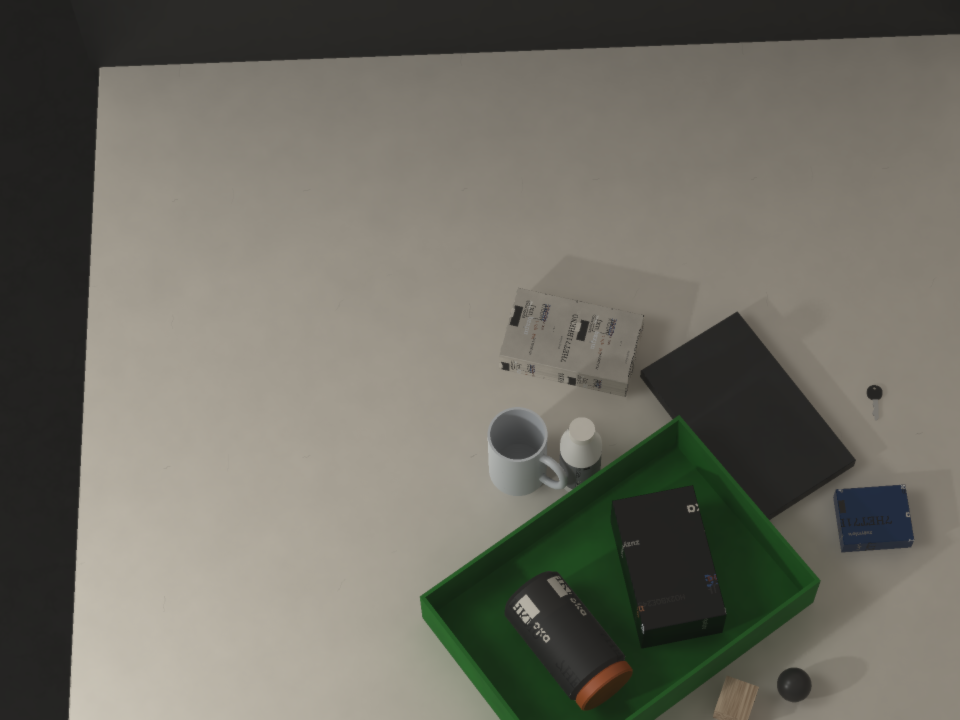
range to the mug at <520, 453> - 9 feet.
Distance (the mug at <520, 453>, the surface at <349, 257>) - 1 foot.
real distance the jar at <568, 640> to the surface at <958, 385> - 2 feet.
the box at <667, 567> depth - 9 feet.
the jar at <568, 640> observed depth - 8 feet.
